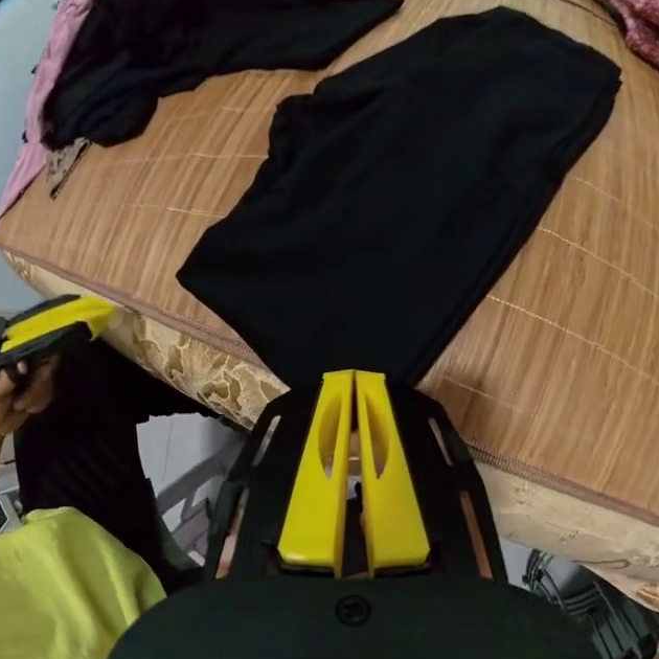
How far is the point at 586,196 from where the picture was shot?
198mm

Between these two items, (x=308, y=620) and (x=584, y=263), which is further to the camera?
(x=584, y=263)

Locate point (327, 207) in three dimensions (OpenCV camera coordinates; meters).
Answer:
(-0.003, -0.105, 0.244)

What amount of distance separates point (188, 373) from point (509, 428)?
0.323 metres

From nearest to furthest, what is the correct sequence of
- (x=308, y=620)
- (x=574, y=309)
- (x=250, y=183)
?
(x=308, y=620) < (x=574, y=309) < (x=250, y=183)

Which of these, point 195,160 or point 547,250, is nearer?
point 547,250

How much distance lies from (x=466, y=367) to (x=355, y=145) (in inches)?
8.64

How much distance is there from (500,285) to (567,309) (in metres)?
0.063

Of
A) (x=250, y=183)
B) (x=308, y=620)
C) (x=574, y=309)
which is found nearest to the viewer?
(x=308, y=620)

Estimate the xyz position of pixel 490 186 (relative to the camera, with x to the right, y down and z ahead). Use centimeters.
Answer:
(12.9, -12.6, 21.1)

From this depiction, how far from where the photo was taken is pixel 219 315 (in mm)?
259

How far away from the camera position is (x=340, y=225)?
240 mm

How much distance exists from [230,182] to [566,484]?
0.455 m

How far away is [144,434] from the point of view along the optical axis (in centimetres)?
125.6

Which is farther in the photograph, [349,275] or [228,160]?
[228,160]

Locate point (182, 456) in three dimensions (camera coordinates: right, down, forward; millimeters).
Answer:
(-700, 554, 1171)

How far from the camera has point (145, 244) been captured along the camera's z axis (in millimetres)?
336

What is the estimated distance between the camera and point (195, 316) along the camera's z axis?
0.962 ft

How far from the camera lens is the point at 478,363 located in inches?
8.36

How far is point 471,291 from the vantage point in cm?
20.8

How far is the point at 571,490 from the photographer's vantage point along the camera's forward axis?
0.170m

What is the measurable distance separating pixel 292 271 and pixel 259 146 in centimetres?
18.2

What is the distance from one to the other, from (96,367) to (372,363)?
43.8 centimetres
